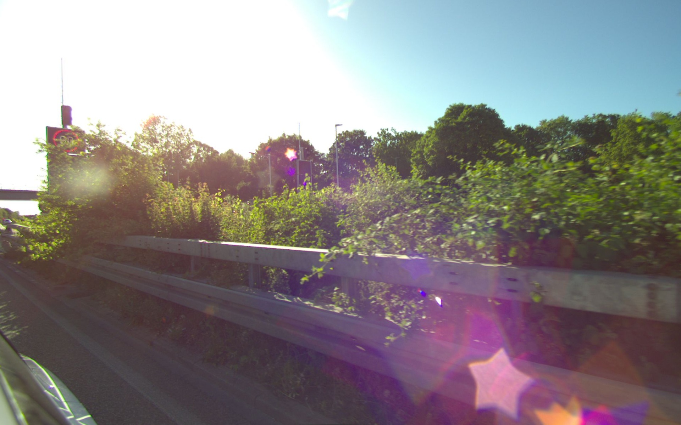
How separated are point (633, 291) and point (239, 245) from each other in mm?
4360

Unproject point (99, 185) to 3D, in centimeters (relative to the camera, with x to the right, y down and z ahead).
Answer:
(-496, -54, 745)

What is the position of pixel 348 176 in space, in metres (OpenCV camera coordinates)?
(2.72, -7.24, 75.22)

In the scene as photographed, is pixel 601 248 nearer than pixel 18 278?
Yes

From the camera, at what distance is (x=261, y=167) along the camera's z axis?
233ft

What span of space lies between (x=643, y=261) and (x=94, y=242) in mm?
7474

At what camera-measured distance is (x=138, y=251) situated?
595 cm

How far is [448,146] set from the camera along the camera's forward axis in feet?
134

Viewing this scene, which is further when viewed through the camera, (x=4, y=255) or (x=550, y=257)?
(x=4, y=255)

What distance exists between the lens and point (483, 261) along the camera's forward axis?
7.64 feet

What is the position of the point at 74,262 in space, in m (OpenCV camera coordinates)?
(-5.32, 1.02, 7.22)

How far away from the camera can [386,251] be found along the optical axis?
13.2ft

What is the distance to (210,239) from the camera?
4985 mm

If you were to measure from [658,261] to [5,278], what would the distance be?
12.6 m

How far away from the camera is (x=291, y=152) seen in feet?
226

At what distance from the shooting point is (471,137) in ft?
131

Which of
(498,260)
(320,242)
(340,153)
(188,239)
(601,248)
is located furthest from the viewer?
(340,153)

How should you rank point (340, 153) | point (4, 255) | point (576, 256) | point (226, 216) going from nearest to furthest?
point (576, 256)
point (226, 216)
point (4, 255)
point (340, 153)

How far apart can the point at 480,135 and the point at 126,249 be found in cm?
4109

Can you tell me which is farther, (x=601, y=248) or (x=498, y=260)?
(x=498, y=260)

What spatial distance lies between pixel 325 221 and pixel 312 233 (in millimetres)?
356

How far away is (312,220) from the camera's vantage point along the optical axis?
4853mm

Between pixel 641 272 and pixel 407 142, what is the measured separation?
58.3m
